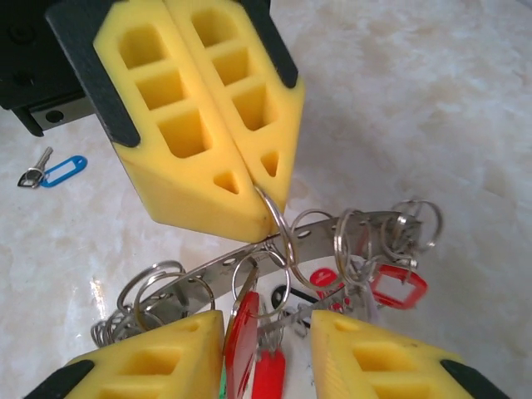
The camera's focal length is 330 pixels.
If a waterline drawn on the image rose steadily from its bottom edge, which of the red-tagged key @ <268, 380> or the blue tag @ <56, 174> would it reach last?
the blue tag
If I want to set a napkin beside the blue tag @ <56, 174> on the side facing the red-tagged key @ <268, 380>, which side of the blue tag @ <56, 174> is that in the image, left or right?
right
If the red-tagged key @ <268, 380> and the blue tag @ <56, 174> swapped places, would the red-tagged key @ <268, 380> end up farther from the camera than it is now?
yes
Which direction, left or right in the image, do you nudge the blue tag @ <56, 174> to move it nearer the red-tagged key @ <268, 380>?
right
